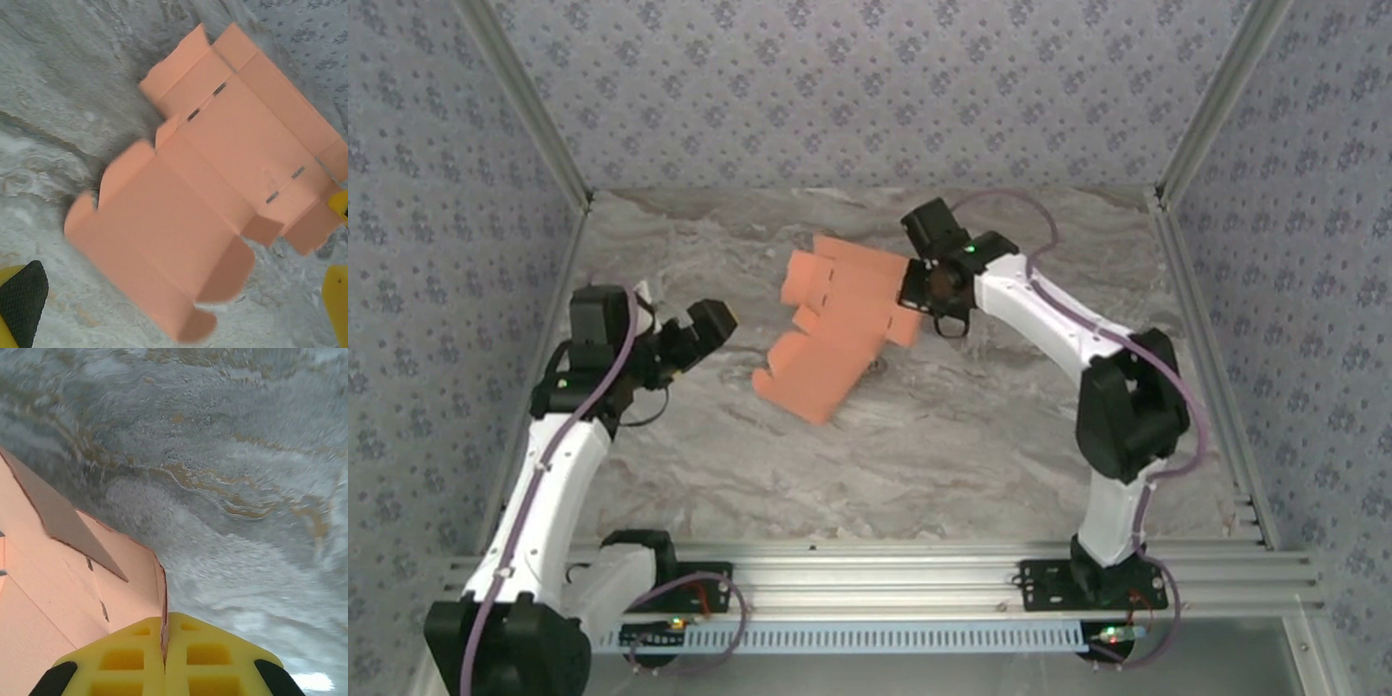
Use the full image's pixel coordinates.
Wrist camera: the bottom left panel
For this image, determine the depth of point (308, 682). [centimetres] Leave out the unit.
20.3
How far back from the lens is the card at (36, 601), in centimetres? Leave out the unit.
23.3
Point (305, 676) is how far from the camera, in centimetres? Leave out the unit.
20.4
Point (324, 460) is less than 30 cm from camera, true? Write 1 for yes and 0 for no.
1
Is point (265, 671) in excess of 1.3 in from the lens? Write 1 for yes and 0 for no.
1
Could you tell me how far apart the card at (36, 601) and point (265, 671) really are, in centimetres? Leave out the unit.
22.3
